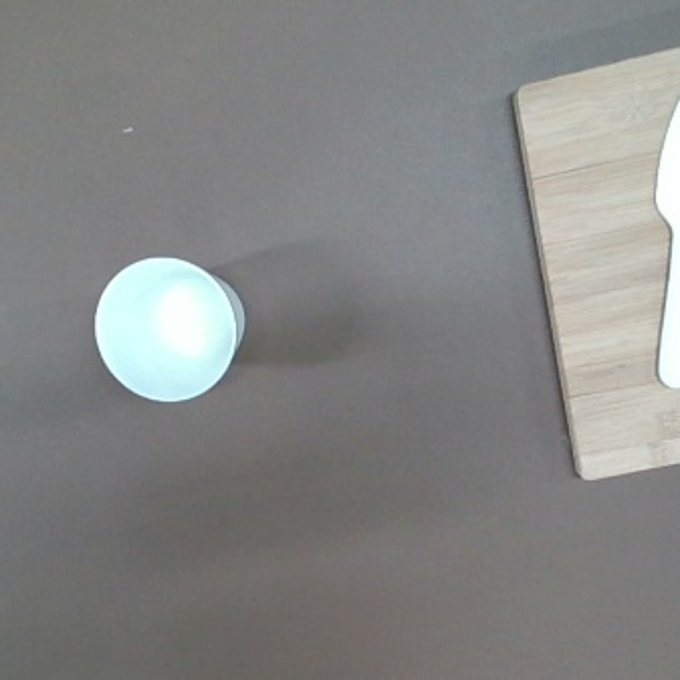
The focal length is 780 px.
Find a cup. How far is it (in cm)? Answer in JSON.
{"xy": [170, 319], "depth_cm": 47.0}
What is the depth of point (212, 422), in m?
0.504
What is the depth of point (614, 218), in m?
0.449
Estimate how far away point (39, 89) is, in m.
0.463
